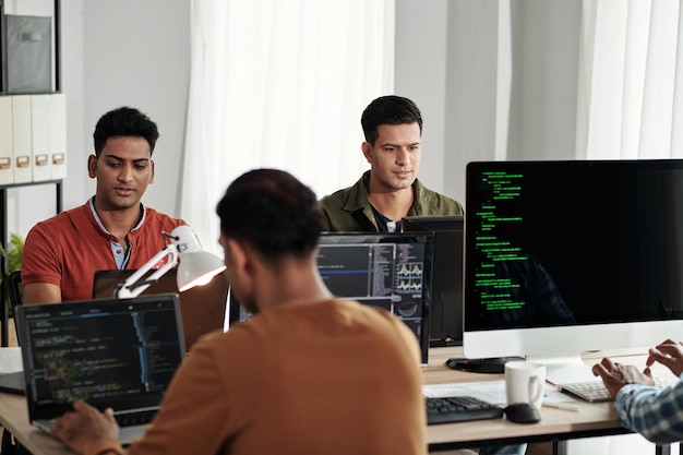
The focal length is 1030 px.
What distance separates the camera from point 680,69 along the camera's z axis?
364 cm

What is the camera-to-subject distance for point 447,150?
507 centimetres

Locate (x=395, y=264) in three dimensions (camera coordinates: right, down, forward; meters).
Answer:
(0.13, 0.09, 2.55)

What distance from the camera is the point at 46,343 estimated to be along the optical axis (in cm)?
210

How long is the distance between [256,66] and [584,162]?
3050 millimetres

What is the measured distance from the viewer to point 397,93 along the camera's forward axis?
543 cm

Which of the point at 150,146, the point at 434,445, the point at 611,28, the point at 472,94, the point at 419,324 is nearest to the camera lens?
the point at 434,445

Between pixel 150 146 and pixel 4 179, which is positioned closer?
pixel 150 146

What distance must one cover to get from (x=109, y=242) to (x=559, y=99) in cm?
227

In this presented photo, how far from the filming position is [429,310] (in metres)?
2.60

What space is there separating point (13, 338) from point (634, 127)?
2.81 m

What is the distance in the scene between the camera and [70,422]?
80.2 inches

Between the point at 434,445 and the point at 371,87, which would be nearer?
the point at 434,445

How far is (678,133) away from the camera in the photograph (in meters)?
3.69

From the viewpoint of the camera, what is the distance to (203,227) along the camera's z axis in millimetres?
5430

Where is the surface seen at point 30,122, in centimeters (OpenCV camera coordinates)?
(-137, -46, 455)

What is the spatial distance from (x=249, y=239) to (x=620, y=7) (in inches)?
113

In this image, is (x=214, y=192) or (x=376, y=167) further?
(x=214, y=192)

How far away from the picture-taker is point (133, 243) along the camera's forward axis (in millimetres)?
3039

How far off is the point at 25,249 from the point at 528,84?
255cm

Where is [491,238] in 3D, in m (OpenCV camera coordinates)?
(0.36, 0.03, 2.51)

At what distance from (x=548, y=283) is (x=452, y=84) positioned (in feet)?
8.51

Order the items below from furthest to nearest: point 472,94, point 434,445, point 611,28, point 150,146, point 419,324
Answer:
point 472,94 > point 611,28 > point 150,146 > point 419,324 > point 434,445
